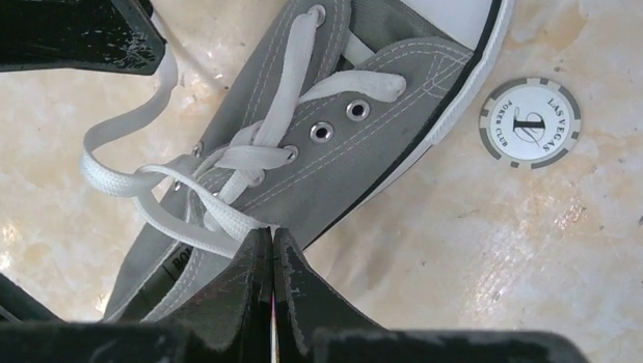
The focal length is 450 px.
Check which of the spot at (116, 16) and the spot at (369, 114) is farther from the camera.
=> The spot at (369, 114).
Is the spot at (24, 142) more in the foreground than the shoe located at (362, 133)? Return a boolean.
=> False
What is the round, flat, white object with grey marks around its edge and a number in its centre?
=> It is a poker chip.
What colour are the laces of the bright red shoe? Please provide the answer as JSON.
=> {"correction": "The shoe is grey, not bright red.", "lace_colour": "white"}
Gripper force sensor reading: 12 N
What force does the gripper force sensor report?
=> The gripper force sensor reports a force of 12 N.
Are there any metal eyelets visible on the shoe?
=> Yes, there are.
